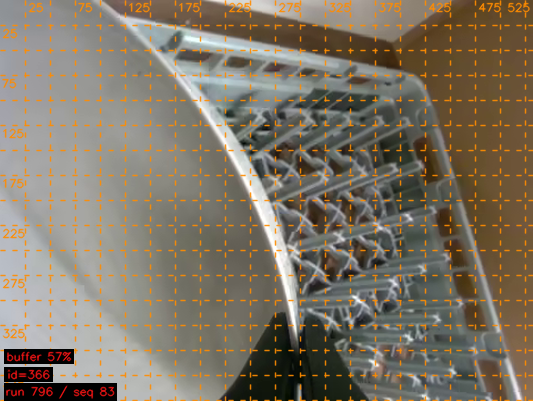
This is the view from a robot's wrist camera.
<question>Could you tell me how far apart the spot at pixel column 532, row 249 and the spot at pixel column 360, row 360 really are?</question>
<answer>The distance is about 13.8 in.</answer>
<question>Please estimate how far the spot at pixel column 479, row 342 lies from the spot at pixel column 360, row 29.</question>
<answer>Roughly 18.9 in in a straight line.</answer>
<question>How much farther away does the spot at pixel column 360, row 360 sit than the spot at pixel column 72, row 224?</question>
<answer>It's 9.5 in farther away.</answer>
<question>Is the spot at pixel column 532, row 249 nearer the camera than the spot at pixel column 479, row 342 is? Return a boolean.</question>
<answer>false</answer>
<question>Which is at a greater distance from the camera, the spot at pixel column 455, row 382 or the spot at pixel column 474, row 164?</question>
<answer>The spot at pixel column 474, row 164 is further away.</answer>
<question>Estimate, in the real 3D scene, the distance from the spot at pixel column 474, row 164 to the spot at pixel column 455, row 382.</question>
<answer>Close to 13.0 in.</answer>
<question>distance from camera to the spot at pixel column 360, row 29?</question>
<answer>I'd say 22.1 in.</answer>
